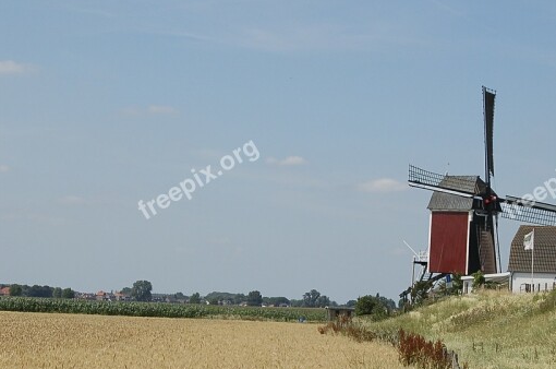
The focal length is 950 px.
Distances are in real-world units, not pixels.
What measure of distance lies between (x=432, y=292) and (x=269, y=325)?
37.4 ft

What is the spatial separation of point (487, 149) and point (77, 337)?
41.1 m

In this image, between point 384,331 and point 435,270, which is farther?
point 435,270

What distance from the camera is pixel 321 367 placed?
21.3 metres

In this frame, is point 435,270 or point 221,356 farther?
point 435,270

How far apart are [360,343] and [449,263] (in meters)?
33.2

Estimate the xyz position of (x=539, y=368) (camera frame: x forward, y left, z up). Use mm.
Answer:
(20129, -5471, -3859)

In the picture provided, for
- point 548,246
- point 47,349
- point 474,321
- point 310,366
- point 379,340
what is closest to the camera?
point 310,366

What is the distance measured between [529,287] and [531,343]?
1381 inches

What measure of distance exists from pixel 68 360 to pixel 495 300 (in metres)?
30.2

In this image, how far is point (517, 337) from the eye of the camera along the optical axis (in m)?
31.7

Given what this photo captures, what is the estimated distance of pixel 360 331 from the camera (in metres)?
41.0

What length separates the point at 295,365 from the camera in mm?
21318

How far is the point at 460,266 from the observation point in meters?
65.9

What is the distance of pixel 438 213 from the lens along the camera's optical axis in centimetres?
6780

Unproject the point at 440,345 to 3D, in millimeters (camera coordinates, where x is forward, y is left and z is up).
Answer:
(21977, -3747, -3706)

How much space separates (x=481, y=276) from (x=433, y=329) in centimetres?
1772

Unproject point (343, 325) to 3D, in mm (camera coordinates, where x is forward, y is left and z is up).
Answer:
(48172, -3341, -7165)

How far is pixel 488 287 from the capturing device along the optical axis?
62030 millimetres

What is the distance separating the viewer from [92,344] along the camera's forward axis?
3204 cm

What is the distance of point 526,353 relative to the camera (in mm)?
24895

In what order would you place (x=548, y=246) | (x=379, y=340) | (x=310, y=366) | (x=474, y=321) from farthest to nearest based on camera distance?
(x=548, y=246) → (x=474, y=321) → (x=379, y=340) → (x=310, y=366)

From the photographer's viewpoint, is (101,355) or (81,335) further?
(81,335)
